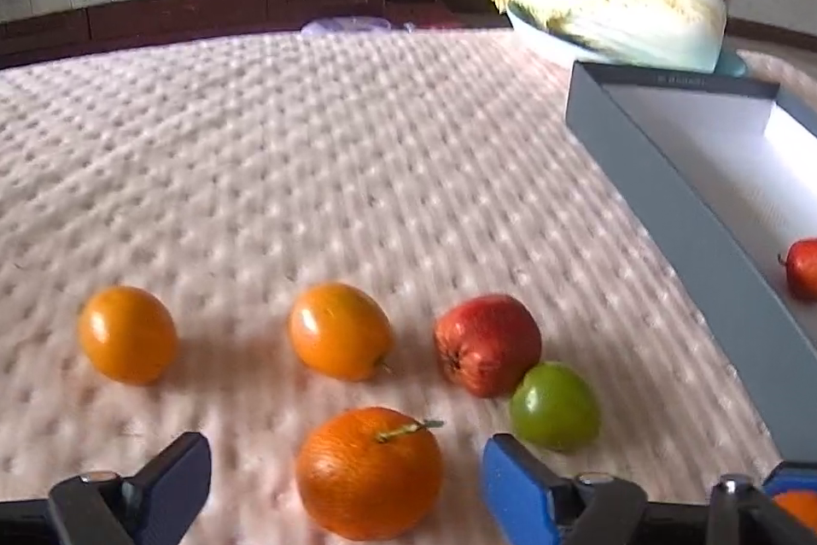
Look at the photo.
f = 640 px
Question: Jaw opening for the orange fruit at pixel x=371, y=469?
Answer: About 4.0 cm, judging by the image.

